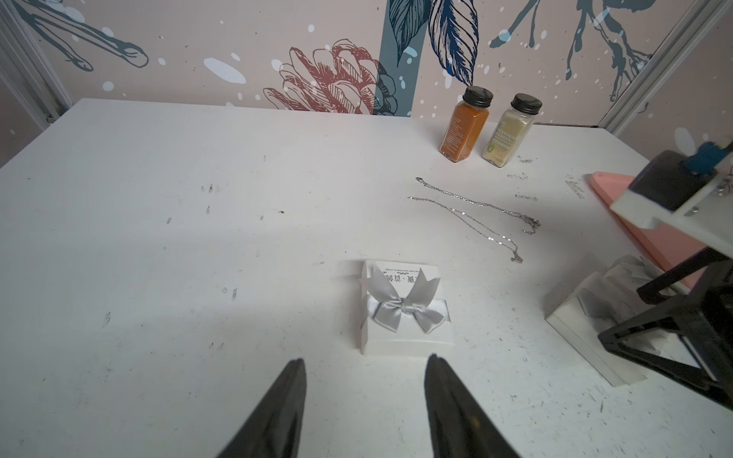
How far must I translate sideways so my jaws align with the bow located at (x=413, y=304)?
right by 4.1 centimetres

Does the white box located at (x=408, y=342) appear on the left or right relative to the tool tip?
right

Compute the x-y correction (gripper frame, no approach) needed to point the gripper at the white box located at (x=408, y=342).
right by 3.5 centimetres, down by 8.4 centimetres

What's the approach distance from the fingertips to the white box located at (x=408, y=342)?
about 8.1 centimetres

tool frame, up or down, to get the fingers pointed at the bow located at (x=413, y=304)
down

